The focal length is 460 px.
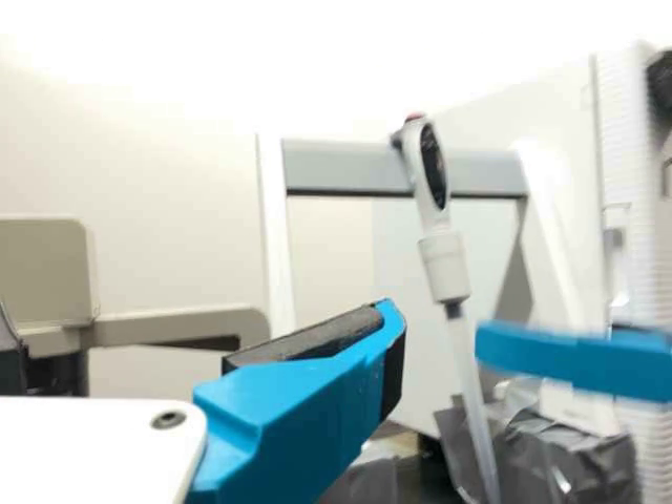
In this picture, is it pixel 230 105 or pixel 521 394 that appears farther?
pixel 230 105

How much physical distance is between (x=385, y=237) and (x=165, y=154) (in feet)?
1.952

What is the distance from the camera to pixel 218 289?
1.050 m

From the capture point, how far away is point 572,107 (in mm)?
459

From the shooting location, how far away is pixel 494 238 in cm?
52.9

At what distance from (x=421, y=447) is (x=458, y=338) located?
360mm

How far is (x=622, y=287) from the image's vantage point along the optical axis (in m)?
0.437

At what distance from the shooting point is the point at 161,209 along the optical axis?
101.7 cm

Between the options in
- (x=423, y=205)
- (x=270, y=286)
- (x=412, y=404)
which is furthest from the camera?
(x=412, y=404)

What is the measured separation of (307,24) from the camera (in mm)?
1143

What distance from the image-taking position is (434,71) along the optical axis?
1.146 meters

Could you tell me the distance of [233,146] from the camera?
1.072 metres

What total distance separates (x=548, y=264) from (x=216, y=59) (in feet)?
3.006

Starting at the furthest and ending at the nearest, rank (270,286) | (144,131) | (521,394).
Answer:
(144,131)
(521,394)
(270,286)

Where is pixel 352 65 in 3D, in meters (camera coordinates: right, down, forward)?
(0.040, -0.472, 1.164)

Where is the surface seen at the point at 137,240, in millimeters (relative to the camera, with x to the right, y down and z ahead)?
(-431, -25, 999)

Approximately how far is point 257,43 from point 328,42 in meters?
0.176

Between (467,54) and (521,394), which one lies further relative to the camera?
(467,54)

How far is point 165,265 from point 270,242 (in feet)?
2.372

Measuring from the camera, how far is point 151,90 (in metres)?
1.025

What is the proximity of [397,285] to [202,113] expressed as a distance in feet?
2.169

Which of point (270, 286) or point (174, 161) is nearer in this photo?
point (270, 286)

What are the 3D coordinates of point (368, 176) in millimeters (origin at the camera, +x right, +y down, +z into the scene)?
(30, -71, 430)
